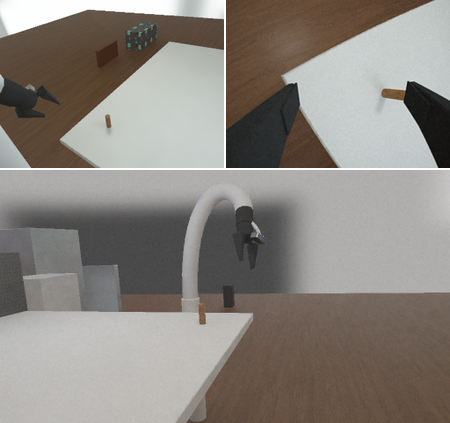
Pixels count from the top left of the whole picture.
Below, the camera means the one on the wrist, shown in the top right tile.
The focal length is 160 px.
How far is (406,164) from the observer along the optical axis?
1.495 ft

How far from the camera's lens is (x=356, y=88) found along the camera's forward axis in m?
0.338

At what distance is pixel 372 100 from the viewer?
14.24 inches

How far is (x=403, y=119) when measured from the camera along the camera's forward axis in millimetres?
423

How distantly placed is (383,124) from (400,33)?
248 mm

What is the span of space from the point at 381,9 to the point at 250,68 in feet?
3.508

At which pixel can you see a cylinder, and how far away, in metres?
(393, 93), 0.337 metres

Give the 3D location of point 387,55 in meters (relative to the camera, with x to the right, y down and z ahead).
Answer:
(0.124, -0.071, 0.379)

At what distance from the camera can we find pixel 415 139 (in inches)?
18.31

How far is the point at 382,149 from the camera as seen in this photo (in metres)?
0.391

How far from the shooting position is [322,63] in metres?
0.299

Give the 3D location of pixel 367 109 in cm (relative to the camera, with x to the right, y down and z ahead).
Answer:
(6.6, 5.7, 35.5)

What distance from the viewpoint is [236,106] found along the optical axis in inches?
28.80
